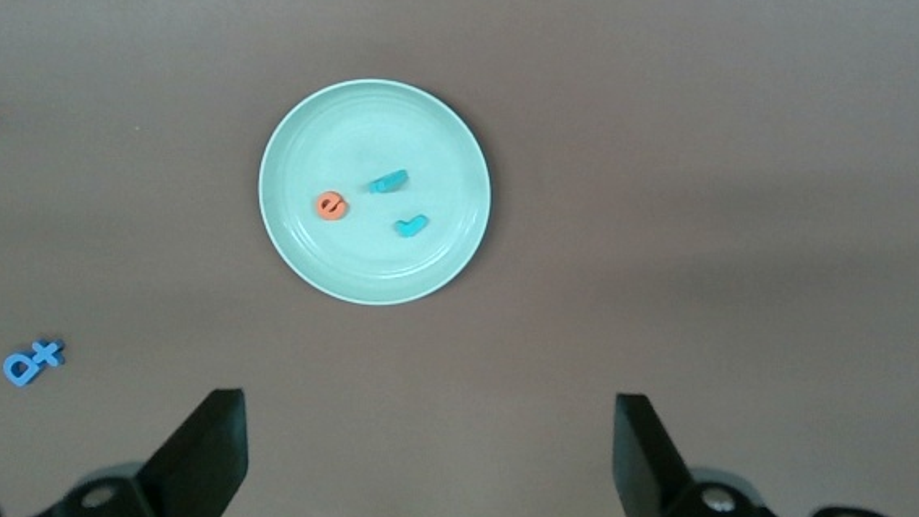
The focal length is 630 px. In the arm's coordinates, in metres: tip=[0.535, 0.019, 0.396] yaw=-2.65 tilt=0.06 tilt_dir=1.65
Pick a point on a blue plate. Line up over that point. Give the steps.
Blue plate: pixel (355, 132)
Where the gripper would land: (470, 172)
Offset right in the picture ≈ -0.100 m
Offset up in the picture ≈ 0.036 m
Picture right, in the arm's axes = (cos(yaw), sin(yaw)) = (cos(-2.65), sin(-2.65)) = (-0.882, -0.472)
Picture up, in the arm's axes = (-sin(yaw), cos(yaw)) = (0.472, -0.882)
Move = offset right × picture right + offset up × picture up = -0.100 × (-0.882, -0.472) + 0.036 × (0.472, -0.882) = (0.105, 0.015) m
Target = tip + move = (0.535, 0.019) + (0.105, 0.015) = (0.640, 0.034) m
Length of the move = √(0.105² + 0.015²) = 0.106 m
Lined up already (within 0.02 m)? 0.106 ≥ 0.02, so no
